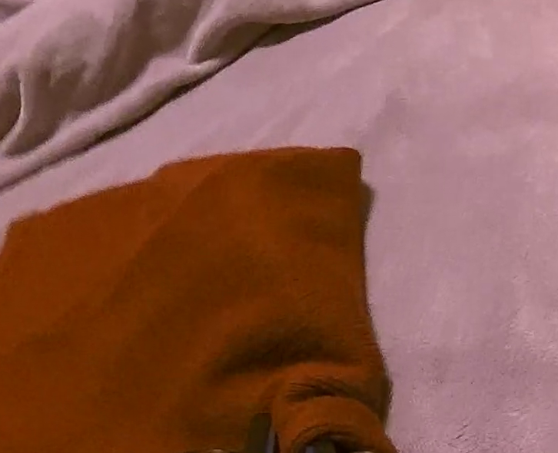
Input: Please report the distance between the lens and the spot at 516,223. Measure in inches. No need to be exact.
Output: 8
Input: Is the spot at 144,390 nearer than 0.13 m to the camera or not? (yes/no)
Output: No.
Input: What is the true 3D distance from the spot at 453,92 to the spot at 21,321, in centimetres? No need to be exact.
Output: 24
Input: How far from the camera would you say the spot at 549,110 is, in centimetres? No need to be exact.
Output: 24
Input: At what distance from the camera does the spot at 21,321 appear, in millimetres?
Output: 243
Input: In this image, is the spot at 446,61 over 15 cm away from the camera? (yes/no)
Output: Yes.
